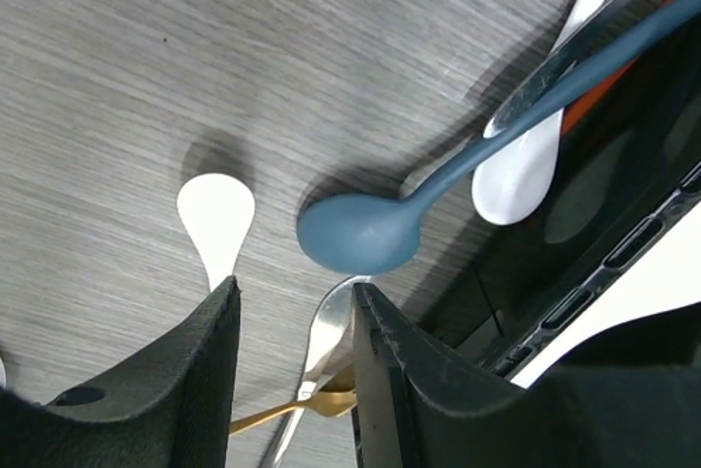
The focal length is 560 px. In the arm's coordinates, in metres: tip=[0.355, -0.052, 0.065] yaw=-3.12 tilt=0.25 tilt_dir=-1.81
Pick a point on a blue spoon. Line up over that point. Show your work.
Blue spoon: pixel (349, 234)
Spot straight below the gripper: (291, 186)
Error right in the image ≈ 0.020 m
Error up in the image ≈ -0.012 m
Image right, in the arm's axes = (cos(yaw), sin(yaw)) = (cos(-3.12), sin(-3.12)) = (-1.000, -0.022)
Image up, in the arm's axes = (-sin(yaw), cos(yaw)) = (0.022, -1.000)
Move = error right × image right + error up × image up = 0.020 × (-1.000, -0.022) + (-0.012) × (0.022, -1.000) = (-0.020, 0.012) m
New position = tip + move = (0.355, -0.052) + (-0.020, 0.012) = (0.335, -0.040) m
Distance to move = √((-0.020)² + 0.012²) = 0.023 m
Already lined up (within 0.02 m)? 0.023 ≥ 0.02, so no
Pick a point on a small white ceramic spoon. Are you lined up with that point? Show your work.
Small white ceramic spoon: pixel (215, 202)
Spot straight below the gripper: (291, 186)
Error right in the image ≈ -0.025 m
Error up in the image ≈ 0.002 m
Image right, in the arm's axes = (cos(yaw), sin(yaw)) = (cos(-3.12), sin(-3.12)) = (-1.000, -0.022)
Image up, in the arm's axes = (-sin(yaw), cos(yaw)) = (0.022, -1.000)
Move = error right × image right + error up × image up = -0.025 × (-1.000, -0.022) + 0.002 × (0.022, -1.000) = (0.025, -0.001) m
New position = tip + move = (0.355, -0.052) + (0.025, -0.001) = (0.380, -0.053) m
Distance to move = √(0.025² + (-0.001)²) = 0.025 m
Lined up (within 0.02 m)? 0.025 ≥ 0.02, so no
